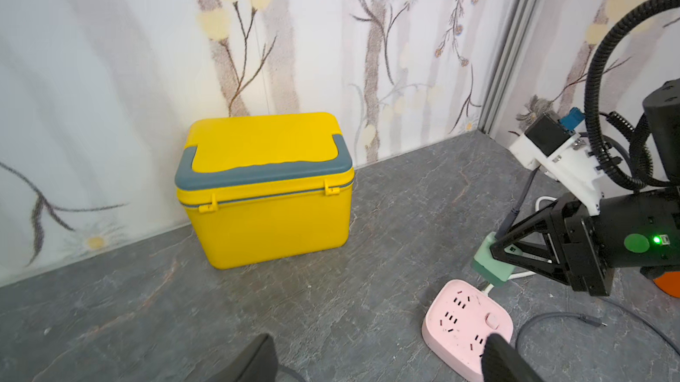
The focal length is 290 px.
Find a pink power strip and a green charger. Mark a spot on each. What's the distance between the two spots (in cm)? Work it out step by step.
Pink power strip: at (461, 324), depth ≈ 36.5 cm
Green charger: at (493, 265), depth ≈ 32.5 cm
Gap across the image ≈ 8.3 cm
Depth gap = 36.5 - 32.5 = 4.0 cm
Distance = √(gap across the image² + depth gap²) = √(8.3² + 4.0²) = 9.2 cm
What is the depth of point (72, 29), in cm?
31.8
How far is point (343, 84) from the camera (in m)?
0.553
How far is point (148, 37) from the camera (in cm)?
35.8
